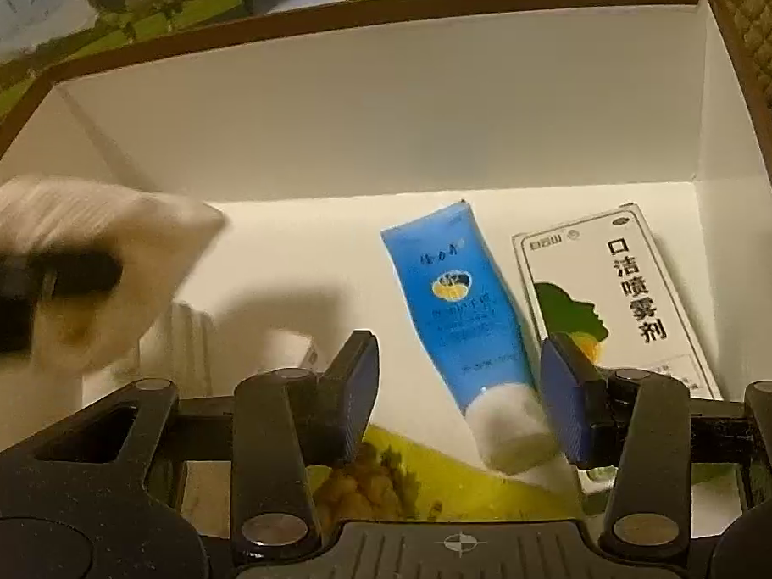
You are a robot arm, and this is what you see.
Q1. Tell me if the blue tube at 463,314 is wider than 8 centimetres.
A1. No.

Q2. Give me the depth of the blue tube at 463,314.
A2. Roughly 26.9 centimetres.

